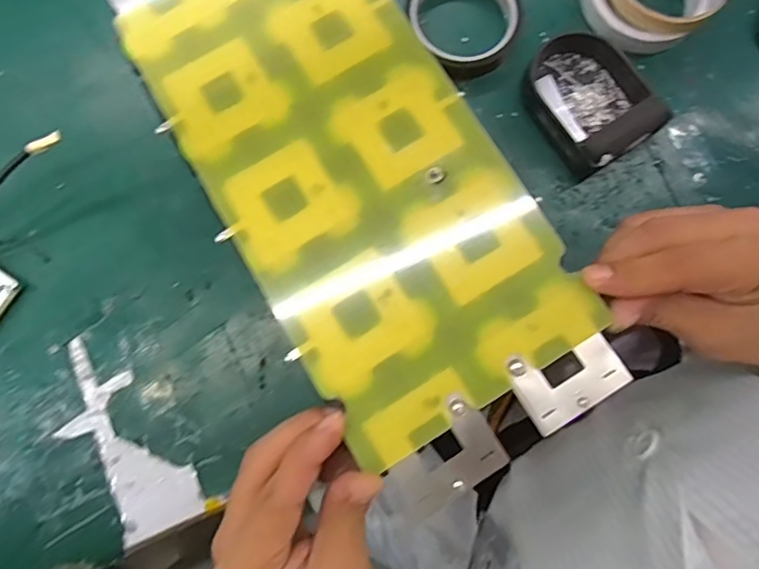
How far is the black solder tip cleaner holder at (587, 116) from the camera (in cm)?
43.8
